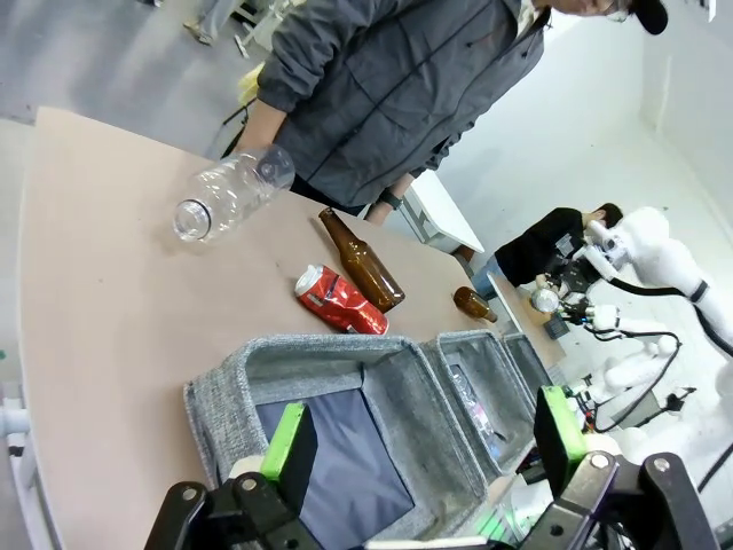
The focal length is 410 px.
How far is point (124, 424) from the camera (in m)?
0.252
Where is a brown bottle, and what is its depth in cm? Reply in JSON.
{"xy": [370, 275], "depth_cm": 62.3}
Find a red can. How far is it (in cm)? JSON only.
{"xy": [324, 291], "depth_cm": 49.9}
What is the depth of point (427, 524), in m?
0.427
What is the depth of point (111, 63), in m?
1.845
